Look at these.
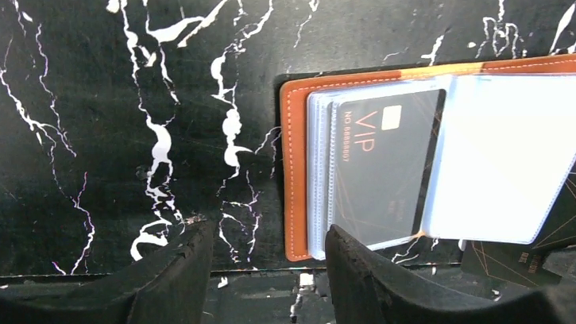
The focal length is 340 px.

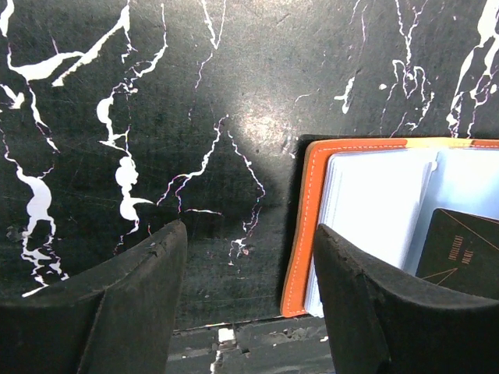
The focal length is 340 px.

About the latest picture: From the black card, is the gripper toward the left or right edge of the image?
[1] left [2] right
1
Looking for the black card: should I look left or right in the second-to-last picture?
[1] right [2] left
1
